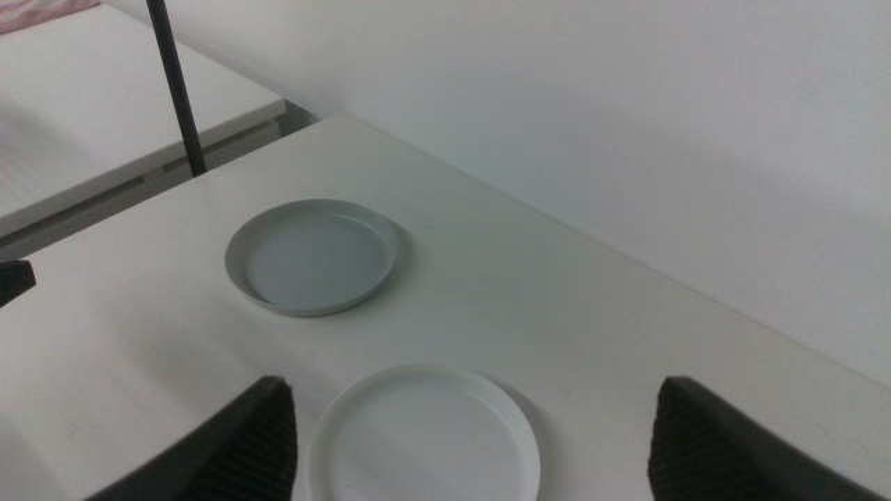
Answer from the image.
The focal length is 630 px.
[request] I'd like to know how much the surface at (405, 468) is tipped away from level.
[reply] 1°
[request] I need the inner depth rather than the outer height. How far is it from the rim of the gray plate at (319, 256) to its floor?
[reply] 1.5 centimetres
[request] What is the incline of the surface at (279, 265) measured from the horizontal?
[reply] 1°
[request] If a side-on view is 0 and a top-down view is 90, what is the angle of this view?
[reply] 41°
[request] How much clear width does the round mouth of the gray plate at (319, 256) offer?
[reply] 16.9 centimetres
